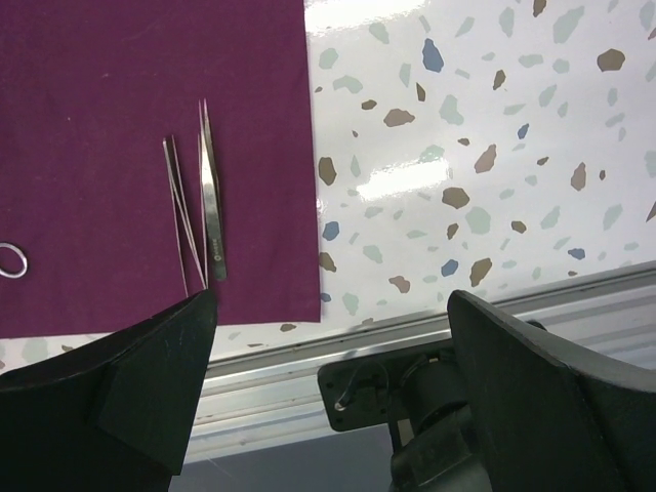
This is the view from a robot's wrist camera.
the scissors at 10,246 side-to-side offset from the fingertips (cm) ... 24.0 to the left
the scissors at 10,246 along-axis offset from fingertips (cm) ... 11.0
